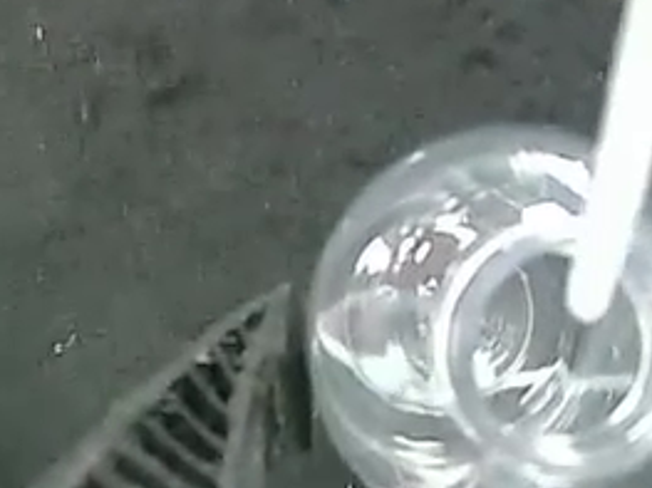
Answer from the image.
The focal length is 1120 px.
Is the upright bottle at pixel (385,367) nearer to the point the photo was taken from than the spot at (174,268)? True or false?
True.
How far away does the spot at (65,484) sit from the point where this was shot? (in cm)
10.2 cm.
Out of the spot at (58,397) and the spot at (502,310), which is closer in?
The spot at (502,310).
